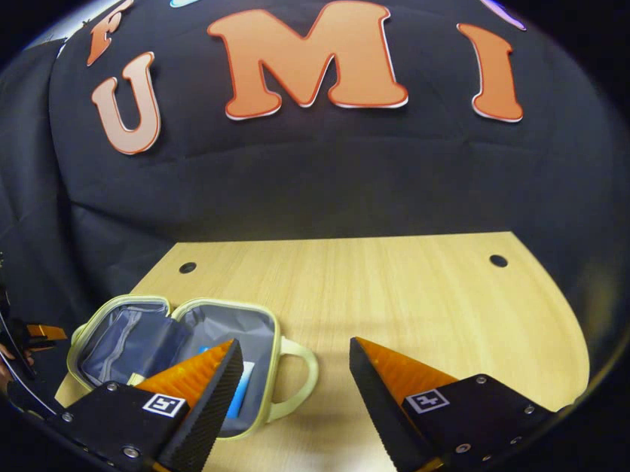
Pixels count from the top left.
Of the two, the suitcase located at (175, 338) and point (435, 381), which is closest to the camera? point (435, 381)
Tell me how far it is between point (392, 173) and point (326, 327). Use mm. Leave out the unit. 382
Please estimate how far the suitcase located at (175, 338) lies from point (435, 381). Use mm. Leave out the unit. 407
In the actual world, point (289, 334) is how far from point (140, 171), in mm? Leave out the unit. 603
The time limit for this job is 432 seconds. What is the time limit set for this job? 432 seconds
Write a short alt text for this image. A two-fingered gripper hovers over a wooden table beside an open, pale-trimmed case.
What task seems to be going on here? Possibly packing or unpacking a small case
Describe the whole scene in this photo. A gripper with two orange and black fingers reaches over a light wooden table. On the left of the table is an open case with pale yellow trim and a grey lining, with a blue and white item inside. Behind the table hangs a black cloth with large orange letters on it.
